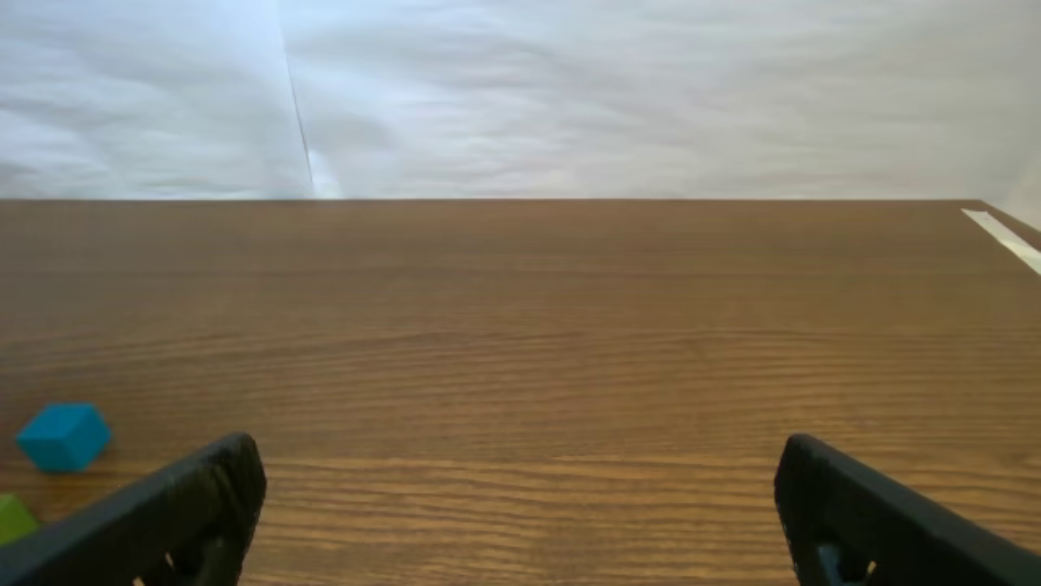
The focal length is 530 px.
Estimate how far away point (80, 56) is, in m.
0.55
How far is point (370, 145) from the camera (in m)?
0.60
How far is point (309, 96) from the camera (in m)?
0.57
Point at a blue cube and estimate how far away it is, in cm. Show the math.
Pixel: (62, 438)
Opposite edges: (40, 411), (90, 461)
Span in pixels = √((90 − 40)² + (461 − 411)²) = 71 px
Actual span ≈ 4.0 cm
Depth = focal length × actual span ÷ span in pixels = 530 × 4.0 ÷ 71 = 29.9 cm
